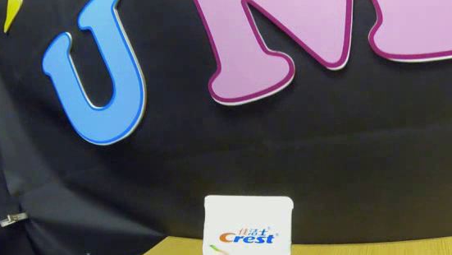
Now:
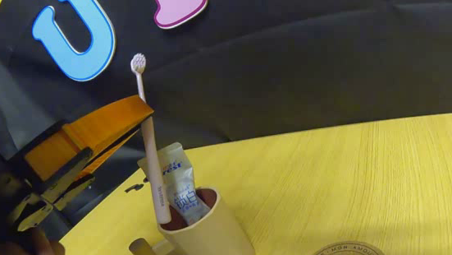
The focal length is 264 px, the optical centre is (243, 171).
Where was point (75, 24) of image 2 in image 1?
[94, 65]
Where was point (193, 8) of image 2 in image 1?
[271, 82]
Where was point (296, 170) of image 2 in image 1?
out of view
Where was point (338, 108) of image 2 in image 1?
[420, 229]
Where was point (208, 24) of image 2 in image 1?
[287, 109]
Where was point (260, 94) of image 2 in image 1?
[333, 206]
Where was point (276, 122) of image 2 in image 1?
[340, 237]
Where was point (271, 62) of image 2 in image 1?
[361, 171]
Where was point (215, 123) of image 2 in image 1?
hidden
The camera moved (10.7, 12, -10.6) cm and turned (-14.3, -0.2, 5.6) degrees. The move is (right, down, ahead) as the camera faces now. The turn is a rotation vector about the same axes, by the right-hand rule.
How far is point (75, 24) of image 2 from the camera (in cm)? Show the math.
Same point in image 1: (94, 65)
Lens distortion: too large to triangulate
Estimated depth: about 46.3 cm
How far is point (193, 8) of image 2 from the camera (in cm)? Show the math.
Same point in image 1: (271, 82)
Lens distortion: too large to triangulate
Estimated depth: about 37.7 cm
